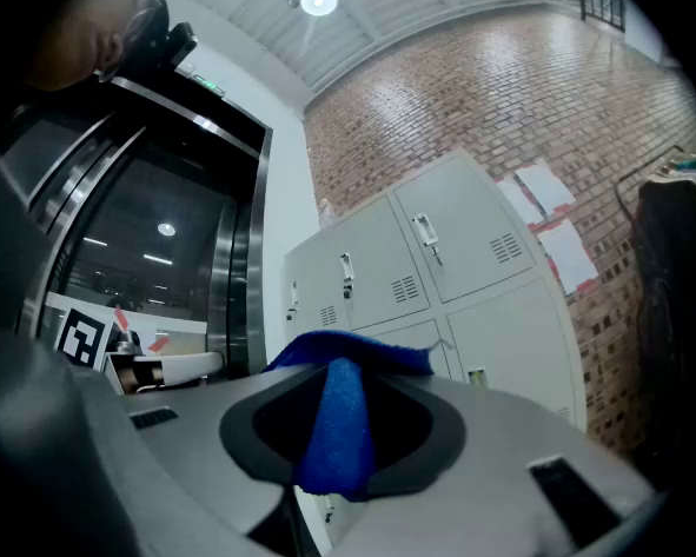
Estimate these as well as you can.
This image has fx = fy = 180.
In terms of distance from the camera, by what margin does the spot at pixel 277,226 exceed the spot at pixel 484,339? Report lengths in inches.
Answer: 24.2 in.
Please report the distance between the lens and the grey lockers at 437,284. Report lengths in inches.
Answer: 17.7 in.
Can you estimate how far the grey lockers at 437,284 is from the spot at pixel 484,339? Report lengths in inches.
Answer: 7.2 in.
Which is more close to camera, the spot at pixel 496,319 or the spot at pixel 424,283?
Answer: The spot at pixel 496,319.
What distance is the spot at pixel 307,218 from the camera at? Report lengths in inches.
Answer: 50.7 in.
What is the depth value of the spot at pixel 424,237? Report lengths in inches.
Answer: 19.4 in.
What's the as-the-crow-flies distance from the spot at pixel 424,237 to the spot at pixel 307,218? Report lengths in inches.
Answer: 39.8 in.
